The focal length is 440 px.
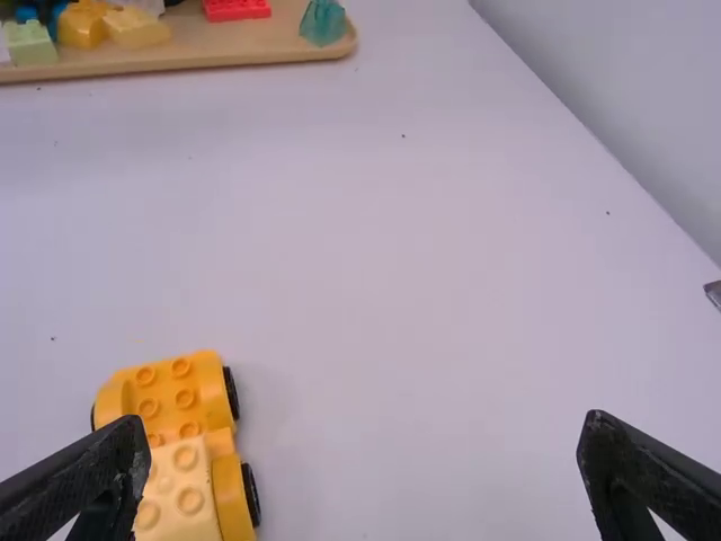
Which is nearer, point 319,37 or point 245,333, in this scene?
point 245,333

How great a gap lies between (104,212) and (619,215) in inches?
14.80

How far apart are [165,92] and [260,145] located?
0.10 m

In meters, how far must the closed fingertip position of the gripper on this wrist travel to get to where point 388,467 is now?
0.14

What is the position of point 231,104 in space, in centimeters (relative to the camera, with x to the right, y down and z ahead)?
(-11.0, -14.4, 36.9)

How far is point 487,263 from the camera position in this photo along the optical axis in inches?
11.81

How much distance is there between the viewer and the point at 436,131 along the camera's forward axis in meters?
0.38

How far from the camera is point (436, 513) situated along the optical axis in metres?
0.21

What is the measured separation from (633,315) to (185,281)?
0.29 metres

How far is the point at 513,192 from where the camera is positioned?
13.62 inches

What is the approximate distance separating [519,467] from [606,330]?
112 millimetres

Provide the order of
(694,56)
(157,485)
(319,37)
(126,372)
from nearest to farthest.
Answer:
1. (157,485)
2. (126,372)
3. (694,56)
4. (319,37)

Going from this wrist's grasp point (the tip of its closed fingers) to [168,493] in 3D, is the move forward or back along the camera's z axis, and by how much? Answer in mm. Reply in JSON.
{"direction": "forward", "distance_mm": 70}

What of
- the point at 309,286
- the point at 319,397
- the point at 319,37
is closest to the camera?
the point at 319,397

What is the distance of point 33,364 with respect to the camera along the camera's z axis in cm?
22.6

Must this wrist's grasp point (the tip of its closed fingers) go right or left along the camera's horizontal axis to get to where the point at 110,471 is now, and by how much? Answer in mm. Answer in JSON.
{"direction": "left", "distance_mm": 47}

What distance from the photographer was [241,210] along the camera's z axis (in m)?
0.30

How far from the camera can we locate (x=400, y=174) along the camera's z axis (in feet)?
1.12

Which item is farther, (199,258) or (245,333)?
(199,258)

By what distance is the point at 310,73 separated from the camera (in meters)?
0.41

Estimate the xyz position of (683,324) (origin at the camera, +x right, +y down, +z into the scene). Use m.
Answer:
(0.213, 0.032, 0.289)

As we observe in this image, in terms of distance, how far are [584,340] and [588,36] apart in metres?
0.32

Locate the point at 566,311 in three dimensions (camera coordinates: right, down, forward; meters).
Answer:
(0.132, 0.023, 0.284)

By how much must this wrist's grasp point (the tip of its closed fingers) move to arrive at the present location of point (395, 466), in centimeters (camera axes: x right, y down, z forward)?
(1.6, 5.9, 12.3)

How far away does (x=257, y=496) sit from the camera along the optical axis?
0.20 meters

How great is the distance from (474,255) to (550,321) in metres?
0.07
